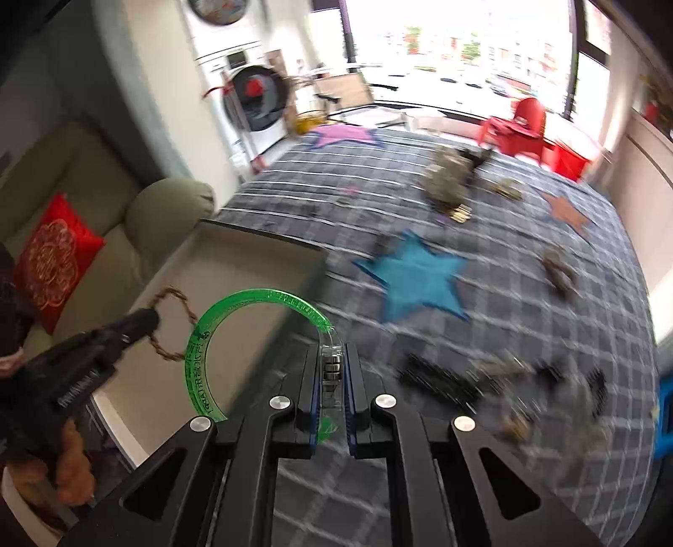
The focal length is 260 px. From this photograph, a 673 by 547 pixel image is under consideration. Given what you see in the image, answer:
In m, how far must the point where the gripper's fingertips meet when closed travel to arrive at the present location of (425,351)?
0.12

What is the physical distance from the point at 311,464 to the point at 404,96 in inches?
92.51

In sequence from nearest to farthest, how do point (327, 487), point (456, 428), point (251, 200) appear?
1. point (456, 428)
2. point (327, 487)
3. point (251, 200)

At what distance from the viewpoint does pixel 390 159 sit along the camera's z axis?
418 millimetres

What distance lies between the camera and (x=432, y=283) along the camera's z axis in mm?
258

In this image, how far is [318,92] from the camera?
128.9 centimetres

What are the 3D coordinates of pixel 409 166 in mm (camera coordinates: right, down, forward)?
(138, -209, 398)

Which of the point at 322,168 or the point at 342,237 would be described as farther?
the point at 322,168

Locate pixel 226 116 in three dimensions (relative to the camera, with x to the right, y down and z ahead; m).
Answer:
(-0.628, -1.044, 1.236)

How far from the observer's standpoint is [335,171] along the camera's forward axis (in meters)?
0.41

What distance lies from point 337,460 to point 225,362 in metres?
0.14

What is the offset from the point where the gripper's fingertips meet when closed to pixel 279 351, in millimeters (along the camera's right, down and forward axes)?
(-47, 22, 100)

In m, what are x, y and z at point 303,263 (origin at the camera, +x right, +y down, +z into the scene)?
(-0.028, -0.026, 0.278)

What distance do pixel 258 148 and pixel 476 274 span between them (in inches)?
72.63

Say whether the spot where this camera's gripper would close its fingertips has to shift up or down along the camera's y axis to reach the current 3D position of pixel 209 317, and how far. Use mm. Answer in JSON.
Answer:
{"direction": "up", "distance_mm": 23}

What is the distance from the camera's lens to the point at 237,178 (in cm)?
126.6

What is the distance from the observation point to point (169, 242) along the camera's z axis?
52.3cm

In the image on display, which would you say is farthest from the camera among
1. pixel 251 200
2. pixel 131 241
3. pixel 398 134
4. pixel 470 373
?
pixel 131 241

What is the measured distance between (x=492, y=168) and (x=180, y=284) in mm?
558

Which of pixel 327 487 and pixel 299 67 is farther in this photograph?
pixel 299 67

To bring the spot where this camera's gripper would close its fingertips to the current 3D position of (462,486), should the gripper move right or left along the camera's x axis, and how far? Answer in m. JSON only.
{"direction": "right", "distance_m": 0.031}

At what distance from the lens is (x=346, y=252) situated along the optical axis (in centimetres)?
30.0

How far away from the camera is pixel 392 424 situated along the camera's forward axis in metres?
0.07

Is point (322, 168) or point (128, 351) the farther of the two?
point (322, 168)

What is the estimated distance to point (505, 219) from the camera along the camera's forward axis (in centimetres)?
29.7

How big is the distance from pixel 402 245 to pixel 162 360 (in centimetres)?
31.2

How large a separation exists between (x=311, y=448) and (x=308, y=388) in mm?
24
